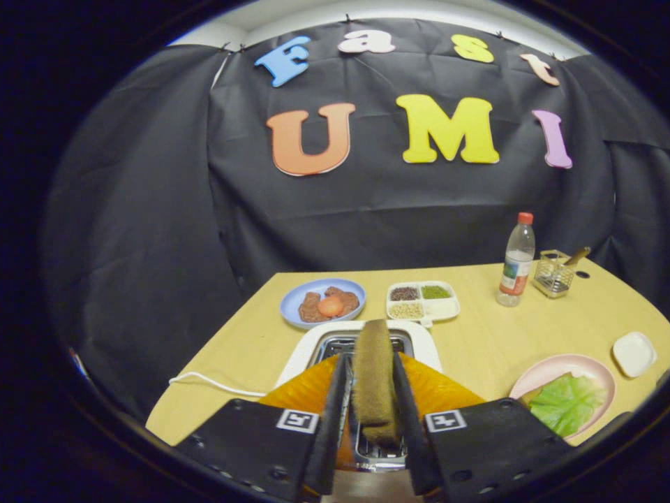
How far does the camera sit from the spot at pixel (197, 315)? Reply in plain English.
Along the camera's viewing axis, the spot at pixel (197, 315) is 26.7 inches out.
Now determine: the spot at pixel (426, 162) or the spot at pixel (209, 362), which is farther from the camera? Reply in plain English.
Checking the spot at pixel (426, 162) against the spot at pixel (209, 362), the farther from the camera turns out to be the spot at pixel (426, 162).
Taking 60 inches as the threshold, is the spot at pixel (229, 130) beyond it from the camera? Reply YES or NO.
NO
